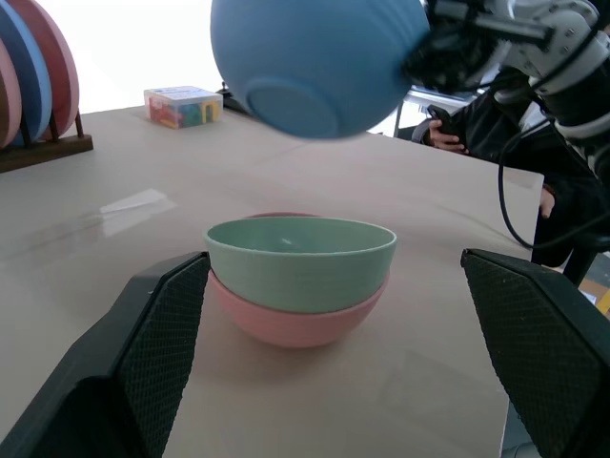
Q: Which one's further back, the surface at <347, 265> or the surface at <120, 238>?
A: the surface at <120, 238>
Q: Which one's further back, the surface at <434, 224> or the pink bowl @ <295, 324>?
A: the surface at <434, 224>
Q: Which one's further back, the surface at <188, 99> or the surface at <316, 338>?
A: the surface at <188, 99>
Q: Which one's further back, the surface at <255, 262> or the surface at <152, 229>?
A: the surface at <152, 229>
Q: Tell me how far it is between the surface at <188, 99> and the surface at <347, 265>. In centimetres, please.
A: about 62cm
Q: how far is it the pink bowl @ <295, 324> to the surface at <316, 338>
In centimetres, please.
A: about 2cm
